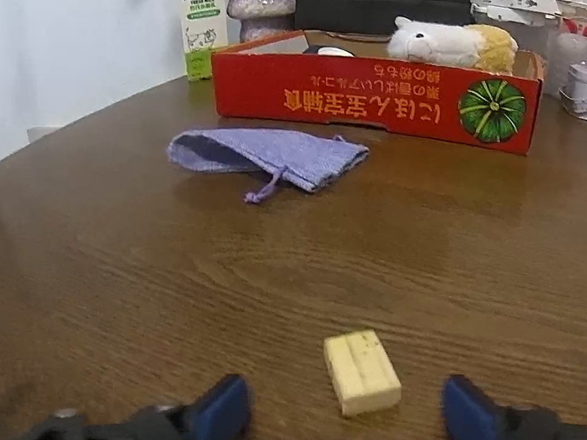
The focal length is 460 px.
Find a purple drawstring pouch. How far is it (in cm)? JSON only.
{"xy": [271, 156], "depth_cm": 31.5}
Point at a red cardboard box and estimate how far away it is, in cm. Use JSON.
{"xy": [376, 108], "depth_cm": 40.5}
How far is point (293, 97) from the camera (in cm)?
42.7
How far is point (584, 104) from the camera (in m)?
0.50
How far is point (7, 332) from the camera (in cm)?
19.1
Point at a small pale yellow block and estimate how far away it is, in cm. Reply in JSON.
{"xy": [362, 373], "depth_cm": 16.3}
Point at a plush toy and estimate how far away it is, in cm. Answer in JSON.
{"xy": [454, 46], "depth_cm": 36.2}
